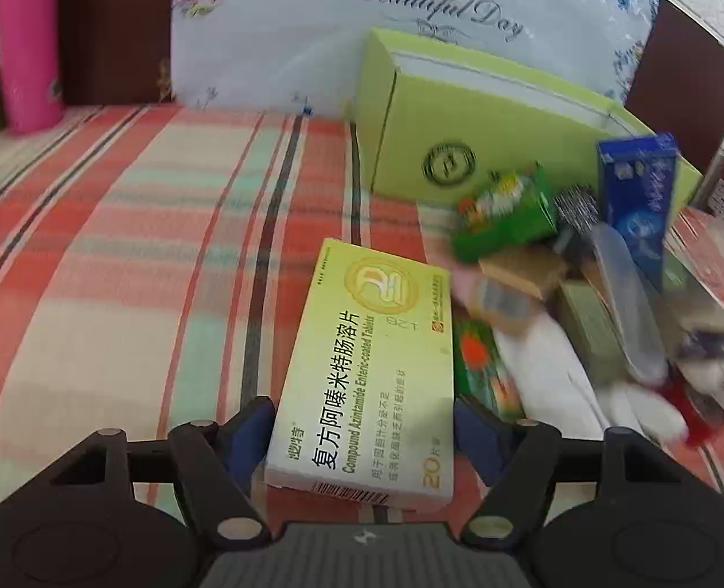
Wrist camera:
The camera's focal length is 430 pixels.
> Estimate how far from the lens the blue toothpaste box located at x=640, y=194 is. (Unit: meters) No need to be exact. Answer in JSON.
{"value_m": 0.24}
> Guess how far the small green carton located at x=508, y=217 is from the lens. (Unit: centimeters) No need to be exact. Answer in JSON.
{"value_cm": 22}
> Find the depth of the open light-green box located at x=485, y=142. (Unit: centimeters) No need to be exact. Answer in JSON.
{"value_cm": 25}
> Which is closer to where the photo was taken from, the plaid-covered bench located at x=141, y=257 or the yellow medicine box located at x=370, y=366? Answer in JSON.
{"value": "yellow medicine box"}
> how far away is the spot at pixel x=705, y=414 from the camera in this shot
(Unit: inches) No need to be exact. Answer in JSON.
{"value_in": 7}
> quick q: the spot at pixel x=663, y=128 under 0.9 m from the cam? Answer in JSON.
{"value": true}
